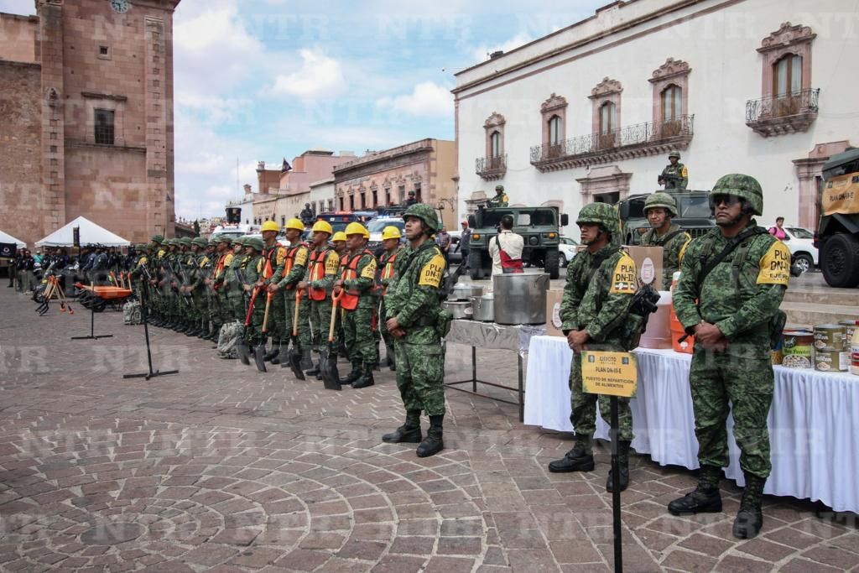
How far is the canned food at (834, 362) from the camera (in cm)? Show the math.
Edges: (813, 361), (850, 361)
Actual size: about 22.7 cm
Size in the image = 850 - 813 = 37 px
Focal length: about 680 px
Distance = focal length * actual size / size in the image = 680 * 22.7 / 37 = 417.2 cm
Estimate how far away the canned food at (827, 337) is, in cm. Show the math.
Edges: (813, 338), (846, 338)
Actual size: about 20.4 cm
Size in the image = 846 - 813 = 33 px
Distance = focal length * actual size / size in the image = 680 * 20.4 / 33 = 420.4 cm
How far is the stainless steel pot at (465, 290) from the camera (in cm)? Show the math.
Edges: (450, 293), (482, 294)
Actual size: about 35.1 cm
Size in the image = sqrt((482 - 450)^2 + (294 - 293)^2) = 32 px
Distance = focal length * actual size / size in the image = 680 * 35.1 / 32 = 745.9 cm
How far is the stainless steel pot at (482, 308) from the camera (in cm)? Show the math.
Edges: (483, 295), (483, 322)
Actual size: about 26.6 cm
Size in the image = 322 - 295 = 27 px
Distance = focal length * actual size / size in the image = 680 * 26.6 / 27 = 669.9 cm
